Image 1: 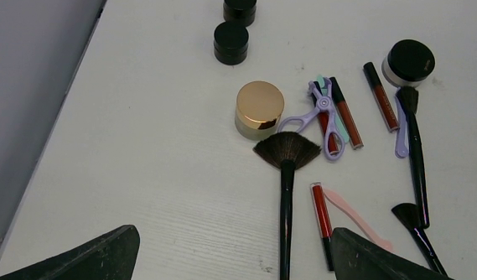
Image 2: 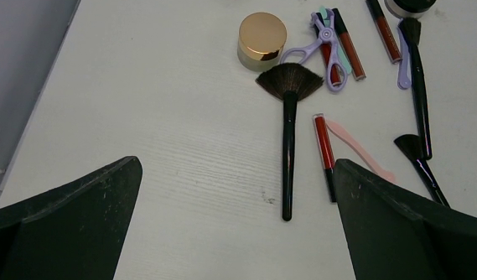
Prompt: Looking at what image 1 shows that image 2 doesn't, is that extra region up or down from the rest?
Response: Up.

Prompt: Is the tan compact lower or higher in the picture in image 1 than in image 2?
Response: Lower.

